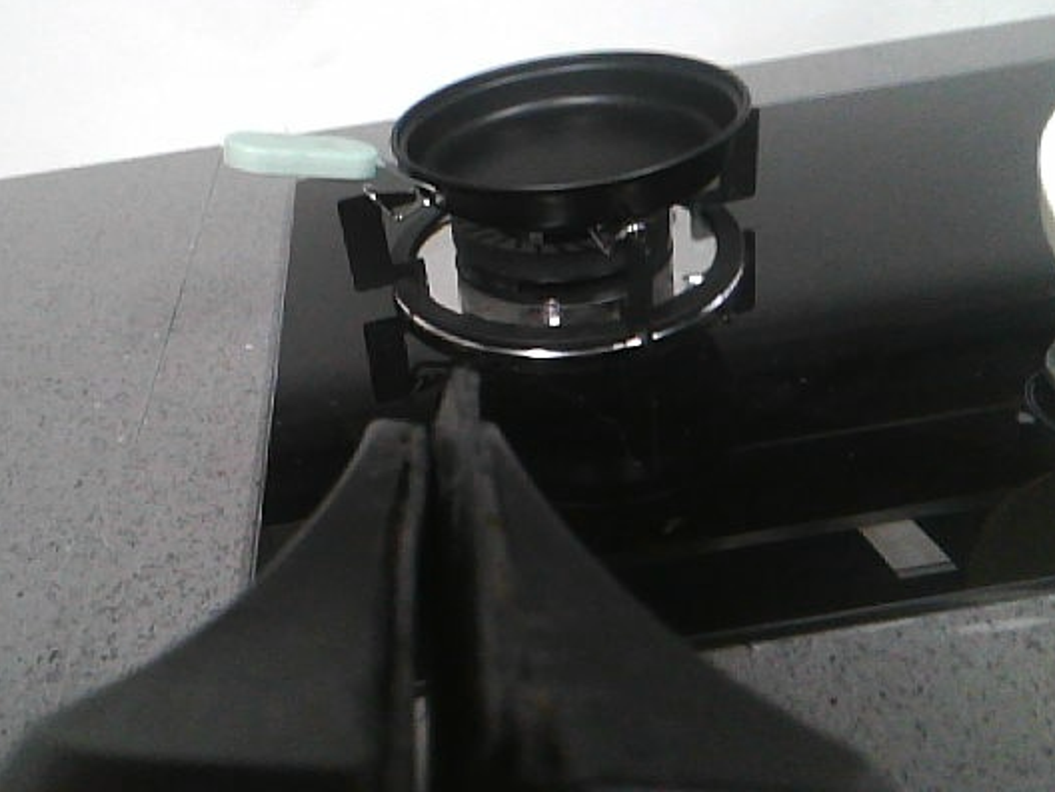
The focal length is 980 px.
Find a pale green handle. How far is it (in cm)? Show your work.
Location: (270, 153)
Endpoints: (224, 152), (377, 159)
Size in pixels = sqrt((377 - 224)**2 + (159 - 152)**2) = 153 px
Actual size ~ 6.3 cm
Distance from the camera = focal length * actual size / size in pixels = 980 * 6.3 / 153 = 40.4 cm
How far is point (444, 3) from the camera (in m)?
0.718
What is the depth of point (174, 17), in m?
0.702
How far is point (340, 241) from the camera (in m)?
0.575
